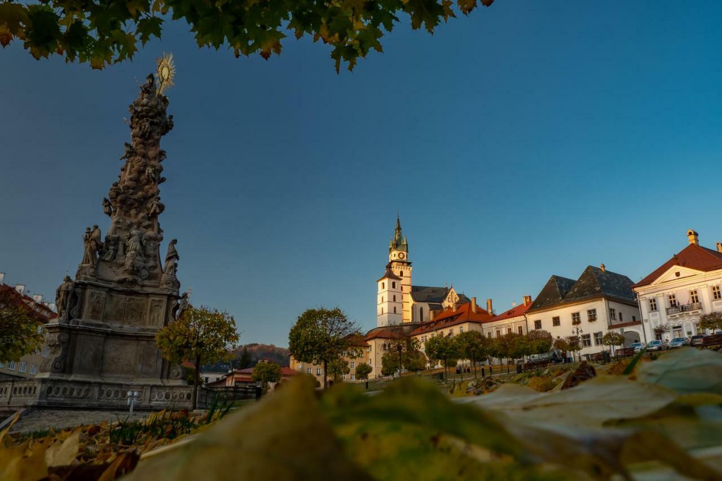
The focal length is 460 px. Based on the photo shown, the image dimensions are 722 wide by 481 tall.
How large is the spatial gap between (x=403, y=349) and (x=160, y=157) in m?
61.6

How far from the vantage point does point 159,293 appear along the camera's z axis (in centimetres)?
2102

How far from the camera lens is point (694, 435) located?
482 millimetres

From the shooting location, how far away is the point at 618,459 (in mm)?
373

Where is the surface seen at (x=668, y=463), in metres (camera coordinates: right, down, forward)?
(0.25, 0.18, 0.37)

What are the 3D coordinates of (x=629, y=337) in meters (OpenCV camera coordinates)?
(35.07, 12.66, 59.66)

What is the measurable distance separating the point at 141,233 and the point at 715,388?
23.7 m

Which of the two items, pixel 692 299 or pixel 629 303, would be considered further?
pixel 629 303

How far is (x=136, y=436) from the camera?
2.51m

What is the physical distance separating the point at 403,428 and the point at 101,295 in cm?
2264

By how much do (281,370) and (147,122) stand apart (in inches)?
2036

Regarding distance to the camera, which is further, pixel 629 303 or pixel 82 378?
pixel 629 303

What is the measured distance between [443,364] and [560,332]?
18.6 metres

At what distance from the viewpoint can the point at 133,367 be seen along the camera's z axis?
19.8 meters

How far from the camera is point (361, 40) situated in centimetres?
577

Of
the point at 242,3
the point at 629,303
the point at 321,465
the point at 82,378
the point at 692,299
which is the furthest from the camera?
the point at 629,303

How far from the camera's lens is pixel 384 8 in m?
5.16

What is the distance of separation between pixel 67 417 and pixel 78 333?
4.09 m

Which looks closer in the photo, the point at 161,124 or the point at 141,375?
the point at 141,375

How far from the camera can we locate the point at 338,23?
5.09m

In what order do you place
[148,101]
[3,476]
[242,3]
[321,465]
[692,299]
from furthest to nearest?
[692,299] → [148,101] → [242,3] → [3,476] → [321,465]

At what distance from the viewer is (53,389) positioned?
1731 cm

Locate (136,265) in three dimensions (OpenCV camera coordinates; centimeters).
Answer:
(-1012, 112, 2058)
